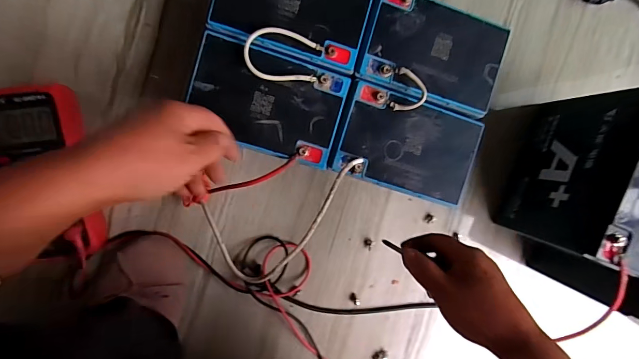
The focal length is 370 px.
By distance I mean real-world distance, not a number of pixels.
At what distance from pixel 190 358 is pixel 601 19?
0.708 meters

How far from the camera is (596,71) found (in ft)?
1.678

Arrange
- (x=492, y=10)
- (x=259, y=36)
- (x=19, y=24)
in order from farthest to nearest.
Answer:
(x=492, y=10) > (x=19, y=24) > (x=259, y=36)

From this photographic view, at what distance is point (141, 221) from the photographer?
1.492 feet

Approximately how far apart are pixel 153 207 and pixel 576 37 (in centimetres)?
60.7

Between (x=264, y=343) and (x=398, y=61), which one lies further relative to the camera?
(x=264, y=343)

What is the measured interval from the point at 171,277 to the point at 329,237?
0.649 feet

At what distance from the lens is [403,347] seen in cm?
51.3

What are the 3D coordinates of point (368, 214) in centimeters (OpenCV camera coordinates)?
(6.5, 4.6, 49.2)

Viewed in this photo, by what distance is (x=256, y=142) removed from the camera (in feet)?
1.208

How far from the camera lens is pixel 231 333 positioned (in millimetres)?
481

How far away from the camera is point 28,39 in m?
0.425

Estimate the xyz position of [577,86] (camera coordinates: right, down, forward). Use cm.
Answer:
(36.0, -13.0, 50.7)

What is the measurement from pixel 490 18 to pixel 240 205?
41.2 cm

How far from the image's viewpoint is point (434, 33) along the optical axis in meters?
0.380

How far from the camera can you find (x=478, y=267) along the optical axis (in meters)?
0.324

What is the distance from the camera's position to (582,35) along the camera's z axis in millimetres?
504

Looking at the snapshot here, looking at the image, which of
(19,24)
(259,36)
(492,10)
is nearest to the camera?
(259,36)

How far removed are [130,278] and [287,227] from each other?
0.607ft

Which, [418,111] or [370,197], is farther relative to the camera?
[370,197]

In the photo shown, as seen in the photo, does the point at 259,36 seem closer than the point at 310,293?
Yes

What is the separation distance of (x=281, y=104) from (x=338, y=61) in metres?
0.072

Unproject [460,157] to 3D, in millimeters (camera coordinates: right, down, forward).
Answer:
(152, -24, 396)
